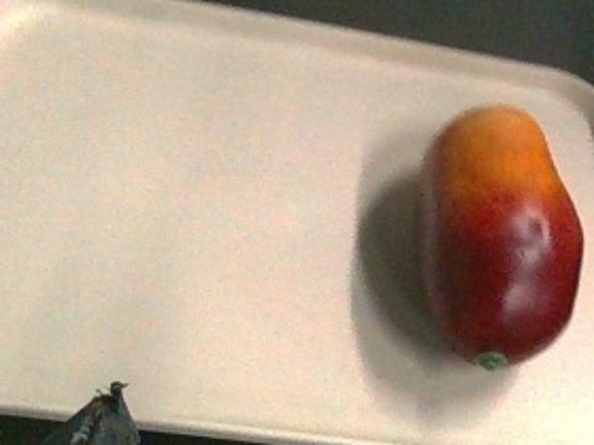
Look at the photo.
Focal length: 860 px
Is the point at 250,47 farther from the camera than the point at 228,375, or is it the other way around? the point at 250,47
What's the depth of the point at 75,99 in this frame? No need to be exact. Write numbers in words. thirty-eight centimetres
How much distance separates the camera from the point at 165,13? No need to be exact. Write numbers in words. forty-two centimetres
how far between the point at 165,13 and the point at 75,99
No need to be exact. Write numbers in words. seven centimetres
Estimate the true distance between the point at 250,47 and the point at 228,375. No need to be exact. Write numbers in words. eighteen centimetres
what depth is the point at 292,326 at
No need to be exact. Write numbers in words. thirty-two centimetres
